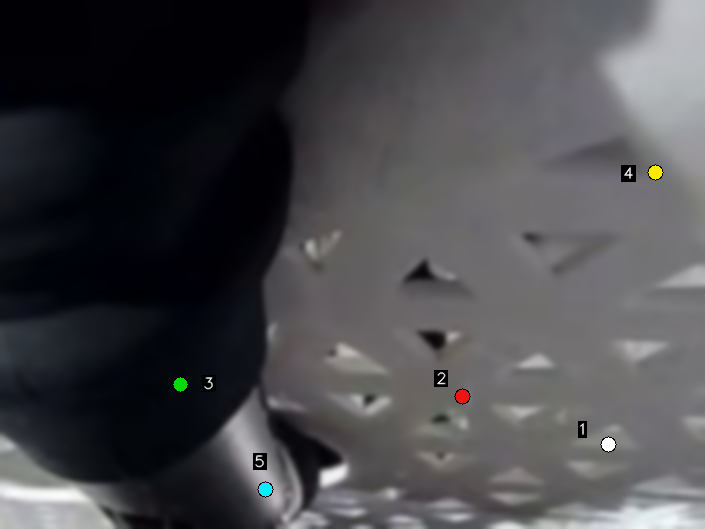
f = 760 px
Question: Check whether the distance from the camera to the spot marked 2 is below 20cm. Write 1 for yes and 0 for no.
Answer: 1

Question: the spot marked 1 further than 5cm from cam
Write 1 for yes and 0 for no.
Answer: 1

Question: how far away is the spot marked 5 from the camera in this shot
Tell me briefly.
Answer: About 9.8cm from the camera.

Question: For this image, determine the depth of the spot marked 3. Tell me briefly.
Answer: Roughly 7.2cm.

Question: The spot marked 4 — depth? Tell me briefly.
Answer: Estimated at 7.0cm.

